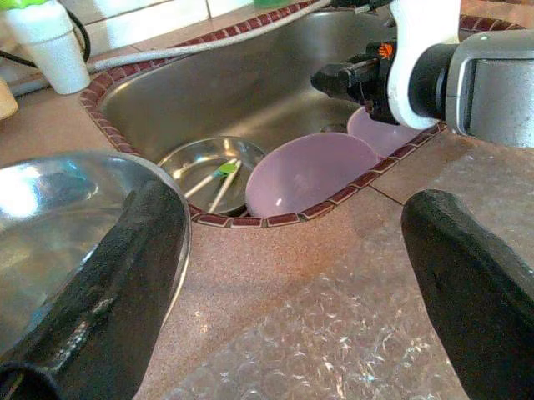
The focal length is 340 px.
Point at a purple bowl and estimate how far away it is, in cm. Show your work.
Position in the image: (314, 166)
Edge pixels: (246, 201), (364, 142)
Size in pixels = √((364 - 246)² + (201 - 142)²) = 132 px
Actual size ≈ 15.1 cm
Depth = focal length · actual size / size in pixels = 340 · 15.1 / 132 = 38.9 cm
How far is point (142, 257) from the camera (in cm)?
7.1
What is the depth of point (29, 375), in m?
0.050
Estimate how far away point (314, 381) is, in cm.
13.5
